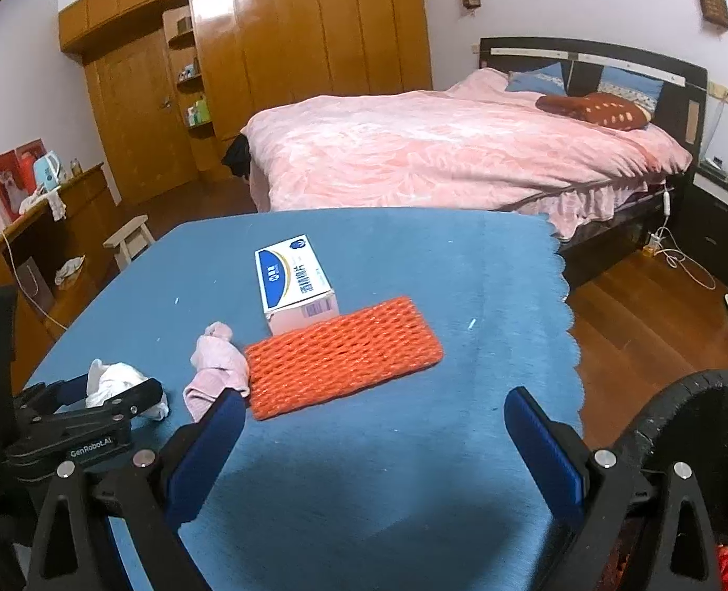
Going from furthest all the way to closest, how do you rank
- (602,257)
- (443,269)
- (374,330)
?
(602,257) → (443,269) → (374,330)

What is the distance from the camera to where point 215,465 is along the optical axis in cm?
8.0

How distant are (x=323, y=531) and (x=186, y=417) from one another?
13.1 cm

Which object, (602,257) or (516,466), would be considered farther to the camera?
(602,257)

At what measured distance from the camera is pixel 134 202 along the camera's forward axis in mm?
2829

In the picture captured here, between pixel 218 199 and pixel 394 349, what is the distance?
8.263ft

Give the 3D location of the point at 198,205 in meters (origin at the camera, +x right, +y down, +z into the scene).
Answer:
(-1.337, -0.729, 2.282)

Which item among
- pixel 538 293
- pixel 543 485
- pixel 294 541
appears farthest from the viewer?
pixel 538 293

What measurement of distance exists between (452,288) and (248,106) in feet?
9.77

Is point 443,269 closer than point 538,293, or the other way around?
point 538,293

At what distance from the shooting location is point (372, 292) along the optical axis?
281 millimetres

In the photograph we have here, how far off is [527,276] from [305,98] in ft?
9.97

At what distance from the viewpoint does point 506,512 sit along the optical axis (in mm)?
125

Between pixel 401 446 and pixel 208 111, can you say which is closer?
pixel 401 446

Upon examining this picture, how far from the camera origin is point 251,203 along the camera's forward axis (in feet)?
6.74

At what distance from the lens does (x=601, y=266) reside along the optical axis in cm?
95.6

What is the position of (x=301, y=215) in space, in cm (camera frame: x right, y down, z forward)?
(-8.7, -11.0, 43.3)

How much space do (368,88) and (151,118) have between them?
2300mm

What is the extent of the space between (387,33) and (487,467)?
3560 mm

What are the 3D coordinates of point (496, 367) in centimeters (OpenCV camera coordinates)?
(8.9, 4.8, 20.0)

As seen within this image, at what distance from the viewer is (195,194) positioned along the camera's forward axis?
2.58 meters

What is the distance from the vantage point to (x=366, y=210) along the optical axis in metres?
0.41

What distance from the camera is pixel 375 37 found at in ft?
7.95
